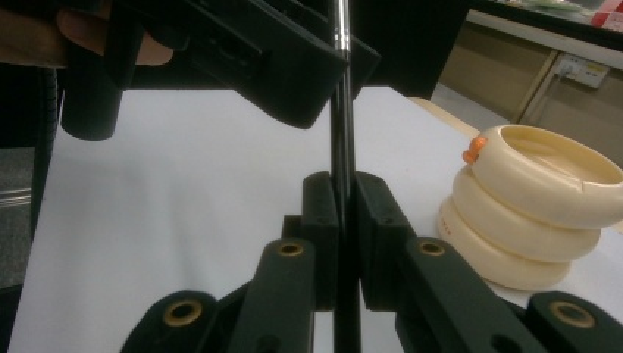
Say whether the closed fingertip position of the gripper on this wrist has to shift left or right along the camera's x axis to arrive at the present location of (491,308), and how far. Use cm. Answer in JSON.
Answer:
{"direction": "right", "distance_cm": 2.0}

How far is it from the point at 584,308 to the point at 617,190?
0.196m

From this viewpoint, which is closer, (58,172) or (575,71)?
(58,172)

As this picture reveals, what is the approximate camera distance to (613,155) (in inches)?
47.45

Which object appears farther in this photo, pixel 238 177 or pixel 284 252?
pixel 238 177

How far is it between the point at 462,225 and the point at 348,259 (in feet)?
0.630

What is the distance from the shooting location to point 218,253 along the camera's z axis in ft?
0.735

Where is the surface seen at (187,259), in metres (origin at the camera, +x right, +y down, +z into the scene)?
(-0.084, 0.056, 0.216)

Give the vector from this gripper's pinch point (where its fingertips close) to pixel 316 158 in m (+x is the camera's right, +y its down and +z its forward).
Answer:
(-0.003, -0.027, 0.237)

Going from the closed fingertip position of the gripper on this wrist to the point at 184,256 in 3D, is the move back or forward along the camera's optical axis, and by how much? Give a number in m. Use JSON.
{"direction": "forward", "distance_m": 0.105}

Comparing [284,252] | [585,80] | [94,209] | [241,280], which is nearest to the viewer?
[284,252]

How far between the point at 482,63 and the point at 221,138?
1.615 meters

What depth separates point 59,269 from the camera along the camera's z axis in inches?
7.64

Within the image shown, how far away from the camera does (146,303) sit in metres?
0.187

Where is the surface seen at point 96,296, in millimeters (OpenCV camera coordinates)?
(-125, 70, 185)

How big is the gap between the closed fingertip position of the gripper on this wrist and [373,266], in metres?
0.040

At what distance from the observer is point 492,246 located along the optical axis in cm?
23.1

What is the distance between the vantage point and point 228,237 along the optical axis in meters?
0.238

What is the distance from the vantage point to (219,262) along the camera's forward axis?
0.218m

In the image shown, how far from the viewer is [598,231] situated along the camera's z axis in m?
0.212

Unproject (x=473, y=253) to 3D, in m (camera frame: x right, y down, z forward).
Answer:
(0.123, 0.058, 0.239)

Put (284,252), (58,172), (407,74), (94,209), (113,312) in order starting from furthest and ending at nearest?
1. (407,74)
2. (58,172)
3. (94,209)
4. (113,312)
5. (284,252)

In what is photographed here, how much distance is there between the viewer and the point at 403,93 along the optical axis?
1171 mm

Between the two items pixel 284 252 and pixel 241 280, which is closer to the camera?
pixel 284 252

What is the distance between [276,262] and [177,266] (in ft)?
0.565

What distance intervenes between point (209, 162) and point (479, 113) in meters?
1.616

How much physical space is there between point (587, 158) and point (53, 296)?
368 mm
